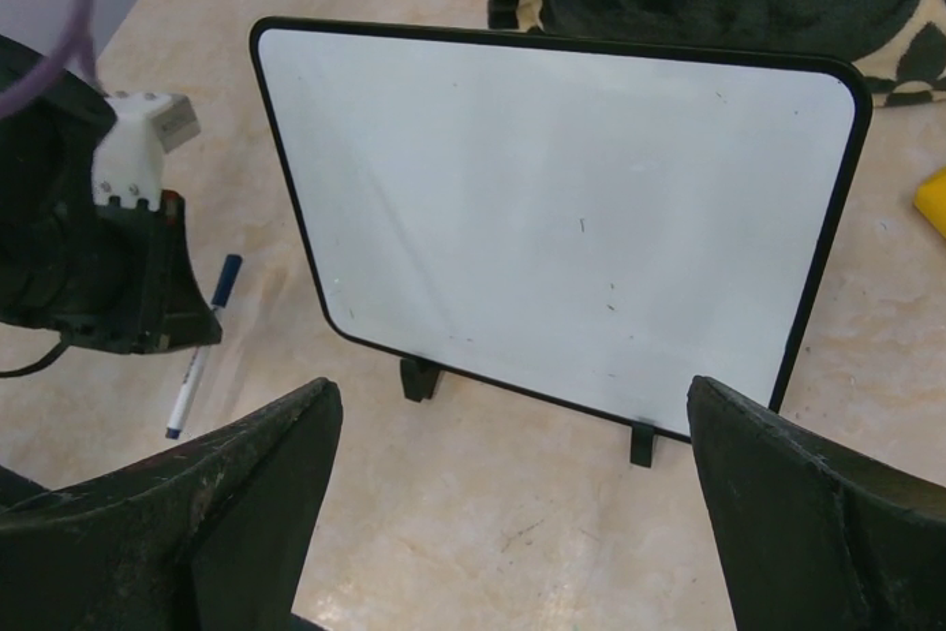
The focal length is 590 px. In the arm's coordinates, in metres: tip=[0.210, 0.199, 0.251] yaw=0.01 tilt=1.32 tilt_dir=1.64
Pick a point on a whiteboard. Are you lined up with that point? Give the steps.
Whiteboard: at (567, 197)
Spot straight below the gripper: (611, 503)
Gap right in the picture ≈ 0.001 m
Gap up in the picture ≈ 0.121 m
Picture right, in the arm's axes = (cos(yaw), sin(yaw)) = (cos(0.01), sin(0.01)) = (1.000, 0.010)
Picture up, in the arm's axes = (-sin(yaw), cos(yaw)) = (-0.010, 1.000)
Move = gap right × picture right + gap up × picture up = 0.001 × (1.000, 0.010) + 0.121 × (-0.010, 1.000) = (0.000, 0.121) m
New position = tip + move = (0.210, 0.199) + (0.000, 0.121) = (0.210, 0.320) m
Distance to move = √(0.000² + 0.121²) = 0.121 m
Lined up (within 0.02 m)? 0.121 ≥ 0.02, so no
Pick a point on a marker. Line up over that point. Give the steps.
Marker: at (234, 258)
Spot straight below the gripper: (611, 503)
Gap right in the picture ≈ -0.291 m
Gap up in the picture ≈ 0.195 m
Picture right, in the arm's axes = (cos(yaw), sin(yaw)) = (cos(0.01), sin(0.01)) = (1.000, 0.010)
Picture up, in the arm's axes = (-sin(yaw), cos(yaw)) = (-0.010, 1.000)
Move = gap right × picture right + gap up × picture up = -0.291 × (1.000, 0.010) + 0.195 × (-0.010, 1.000) = (-0.293, 0.192) m
New position = tip + move = (0.210, 0.199) + (-0.293, 0.192) = (-0.083, 0.391) m
Distance to move = √((-0.293)² + 0.192²) = 0.350 m
Lined up before the move (within 0.02 m)? 0.350 ≥ 0.02, so no
